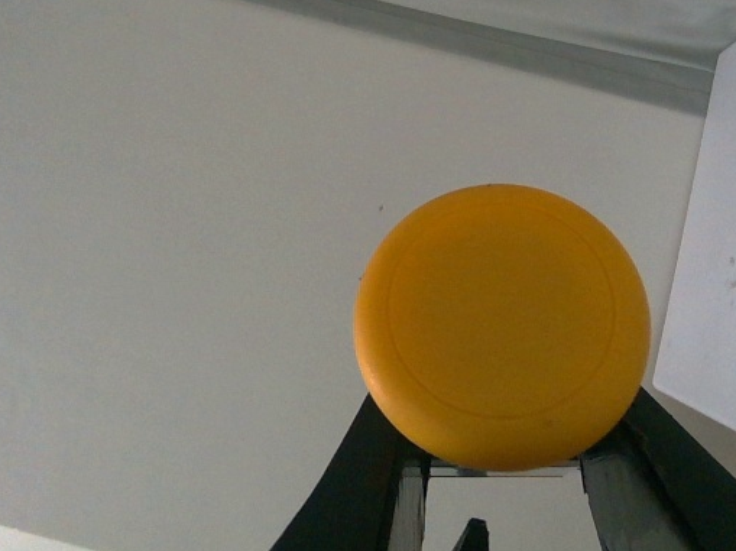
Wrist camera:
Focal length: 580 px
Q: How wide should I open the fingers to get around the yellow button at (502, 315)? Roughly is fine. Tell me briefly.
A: Roughly 35 millimetres.
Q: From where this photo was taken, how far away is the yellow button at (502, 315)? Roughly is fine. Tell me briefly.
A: Roughly 68 millimetres.
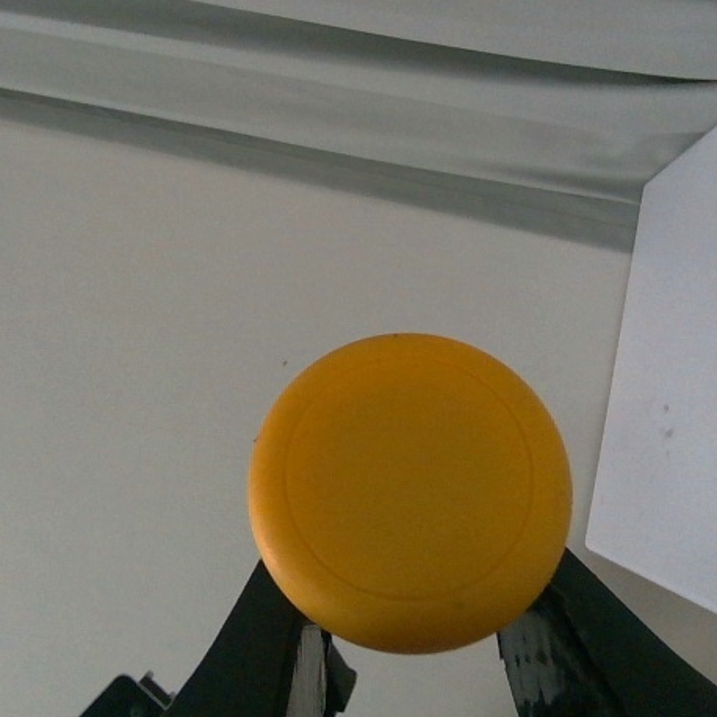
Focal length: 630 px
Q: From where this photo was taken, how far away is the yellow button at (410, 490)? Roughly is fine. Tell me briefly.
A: Roughly 67 millimetres.
